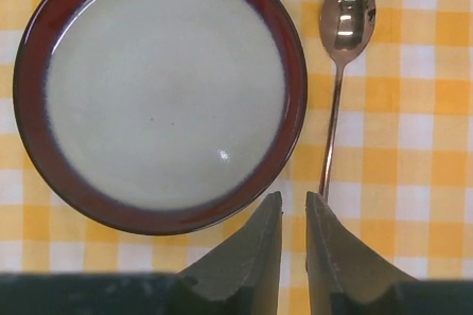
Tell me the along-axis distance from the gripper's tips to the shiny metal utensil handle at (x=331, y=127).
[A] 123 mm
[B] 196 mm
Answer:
A
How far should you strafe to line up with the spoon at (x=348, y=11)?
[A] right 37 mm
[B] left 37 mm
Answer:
A
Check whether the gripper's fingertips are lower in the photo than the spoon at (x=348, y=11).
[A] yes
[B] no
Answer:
A
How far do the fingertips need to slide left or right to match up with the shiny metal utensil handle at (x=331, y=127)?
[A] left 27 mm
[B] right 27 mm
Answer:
B
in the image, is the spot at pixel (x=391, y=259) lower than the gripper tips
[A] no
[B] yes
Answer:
B
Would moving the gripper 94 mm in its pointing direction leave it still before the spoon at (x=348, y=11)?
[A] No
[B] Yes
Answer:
B
